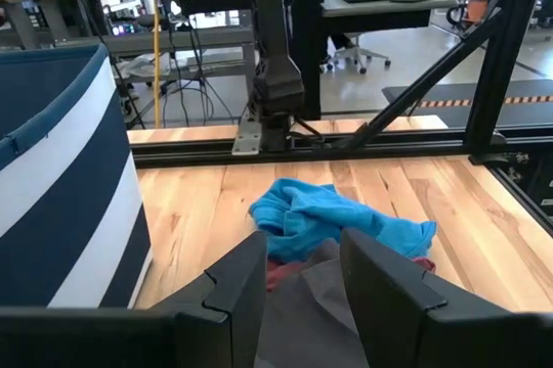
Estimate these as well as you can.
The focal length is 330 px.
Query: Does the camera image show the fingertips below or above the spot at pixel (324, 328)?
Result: above
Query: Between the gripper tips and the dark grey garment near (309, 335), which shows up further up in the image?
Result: the gripper tips
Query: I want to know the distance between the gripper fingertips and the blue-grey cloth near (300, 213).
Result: roughly 26.8 centimeters
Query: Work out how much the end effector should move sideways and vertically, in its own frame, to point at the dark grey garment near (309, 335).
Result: 1.5 centimeters to the right and 14.0 centimeters down
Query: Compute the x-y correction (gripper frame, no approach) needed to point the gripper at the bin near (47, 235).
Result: 14.8 centimeters to the left and 3.9 centimeters down
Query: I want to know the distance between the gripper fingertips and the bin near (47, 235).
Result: roughly 17.2 centimeters
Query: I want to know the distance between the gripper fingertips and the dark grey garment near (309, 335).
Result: roughly 17.6 centimeters
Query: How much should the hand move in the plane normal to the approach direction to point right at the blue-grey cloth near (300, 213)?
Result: 1.5 centimeters to the right and 10.1 centimeters down
